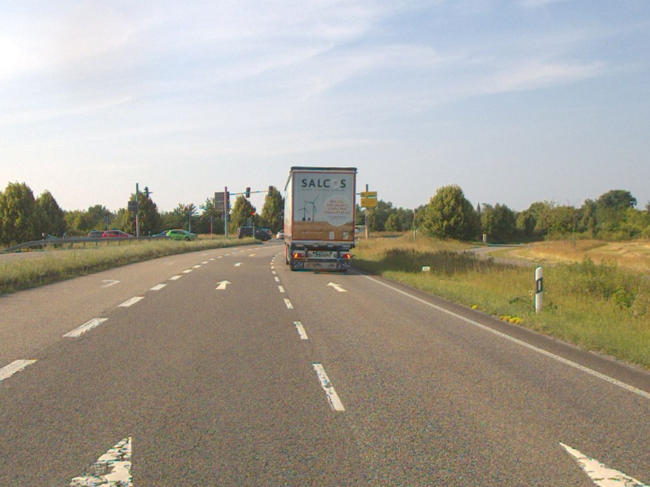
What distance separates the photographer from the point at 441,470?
6.45m

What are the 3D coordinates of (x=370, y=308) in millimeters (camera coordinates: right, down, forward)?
(951, 1288, 20571)

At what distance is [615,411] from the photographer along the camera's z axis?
352 inches

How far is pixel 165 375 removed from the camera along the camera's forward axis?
34.2 ft

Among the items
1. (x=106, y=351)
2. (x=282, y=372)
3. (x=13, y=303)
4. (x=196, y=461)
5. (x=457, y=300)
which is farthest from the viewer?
(x=457, y=300)

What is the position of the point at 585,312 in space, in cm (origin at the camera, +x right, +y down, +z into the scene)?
(496, 125, 1917)

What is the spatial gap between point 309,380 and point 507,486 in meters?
4.30

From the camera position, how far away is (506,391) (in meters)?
9.82

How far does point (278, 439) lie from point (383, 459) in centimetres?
96

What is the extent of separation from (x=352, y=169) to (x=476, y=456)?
31975mm

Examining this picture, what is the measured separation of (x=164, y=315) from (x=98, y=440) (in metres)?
10.7

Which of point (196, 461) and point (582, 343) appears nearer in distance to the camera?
point (196, 461)

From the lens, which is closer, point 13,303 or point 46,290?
point 13,303

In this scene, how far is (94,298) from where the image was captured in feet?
71.5

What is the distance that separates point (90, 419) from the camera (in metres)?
7.97

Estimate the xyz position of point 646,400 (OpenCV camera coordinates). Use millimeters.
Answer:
(3032, 1417, 9523)

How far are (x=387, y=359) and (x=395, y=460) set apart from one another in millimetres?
5390

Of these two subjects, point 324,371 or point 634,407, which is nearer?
point 634,407

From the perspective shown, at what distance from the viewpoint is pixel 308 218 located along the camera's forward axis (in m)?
38.5

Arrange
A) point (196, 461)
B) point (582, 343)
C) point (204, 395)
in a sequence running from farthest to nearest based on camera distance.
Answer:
point (582, 343), point (204, 395), point (196, 461)

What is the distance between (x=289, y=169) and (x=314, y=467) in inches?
1272

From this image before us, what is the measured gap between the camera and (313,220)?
38501mm

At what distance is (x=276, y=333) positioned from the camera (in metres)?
15.0
